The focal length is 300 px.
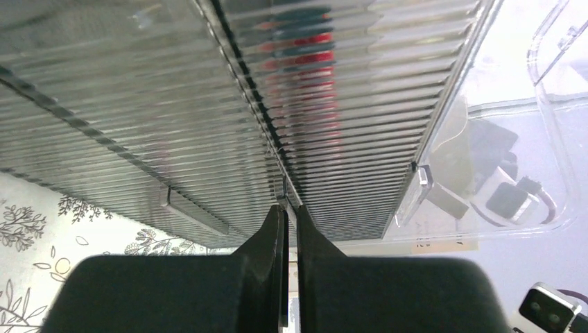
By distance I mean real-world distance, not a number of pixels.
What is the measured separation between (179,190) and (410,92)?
122 millimetres

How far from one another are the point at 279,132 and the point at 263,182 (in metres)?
0.046

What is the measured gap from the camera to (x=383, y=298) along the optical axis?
0.102 feet

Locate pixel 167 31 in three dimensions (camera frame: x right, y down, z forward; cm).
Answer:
(-2.9, -3.1, 6.7)

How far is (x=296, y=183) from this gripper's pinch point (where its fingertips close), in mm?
13

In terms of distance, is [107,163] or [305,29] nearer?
[305,29]

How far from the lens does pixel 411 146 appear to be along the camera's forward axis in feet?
0.376

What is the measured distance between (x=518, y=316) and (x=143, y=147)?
0.444 metres

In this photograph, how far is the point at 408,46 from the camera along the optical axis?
7.2cm

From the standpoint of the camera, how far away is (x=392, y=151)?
11.9 cm

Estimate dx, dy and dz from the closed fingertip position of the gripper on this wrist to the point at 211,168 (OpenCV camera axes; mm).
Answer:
(-35, -19, -18)

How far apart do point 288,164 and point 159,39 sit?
71 millimetres

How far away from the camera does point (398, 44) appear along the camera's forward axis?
7.1cm

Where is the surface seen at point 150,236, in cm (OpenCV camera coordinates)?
(-9.7, 4.5, 19.8)

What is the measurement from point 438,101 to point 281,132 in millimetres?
51

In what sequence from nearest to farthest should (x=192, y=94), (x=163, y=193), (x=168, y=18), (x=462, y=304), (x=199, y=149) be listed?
(x=462, y=304) → (x=168, y=18) → (x=192, y=94) → (x=199, y=149) → (x=163, y=193)

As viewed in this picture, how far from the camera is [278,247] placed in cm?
8.9

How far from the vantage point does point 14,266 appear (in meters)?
0.117

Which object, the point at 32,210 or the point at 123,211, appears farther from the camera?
the point at 123,211

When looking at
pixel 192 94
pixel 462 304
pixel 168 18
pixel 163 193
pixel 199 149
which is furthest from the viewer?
pixel 163 193

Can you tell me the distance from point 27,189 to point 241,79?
0.112m

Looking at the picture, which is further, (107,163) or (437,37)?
(107,163)

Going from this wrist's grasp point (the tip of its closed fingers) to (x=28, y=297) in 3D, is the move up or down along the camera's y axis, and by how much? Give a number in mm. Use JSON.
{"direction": "down", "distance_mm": 33}

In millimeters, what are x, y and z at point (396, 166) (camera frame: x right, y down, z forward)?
(45, -1, 131)

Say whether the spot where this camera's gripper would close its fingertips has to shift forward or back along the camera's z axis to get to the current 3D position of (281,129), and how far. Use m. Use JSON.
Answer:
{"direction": "back", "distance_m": 0.045}

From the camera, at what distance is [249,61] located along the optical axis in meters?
0.076

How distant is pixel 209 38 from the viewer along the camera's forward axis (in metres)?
0.069
